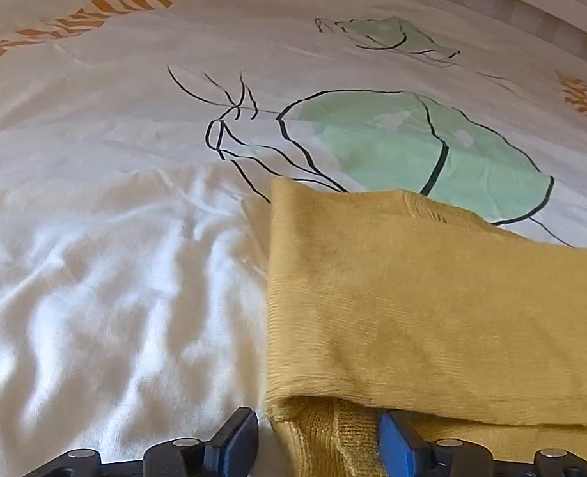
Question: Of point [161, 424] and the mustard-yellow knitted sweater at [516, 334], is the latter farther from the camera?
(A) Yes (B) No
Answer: (A)

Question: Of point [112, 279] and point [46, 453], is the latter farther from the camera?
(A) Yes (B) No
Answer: (B)

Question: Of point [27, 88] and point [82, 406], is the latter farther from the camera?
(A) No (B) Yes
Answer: (A)

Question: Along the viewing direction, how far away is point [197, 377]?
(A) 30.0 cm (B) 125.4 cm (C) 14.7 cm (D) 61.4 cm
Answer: (C)

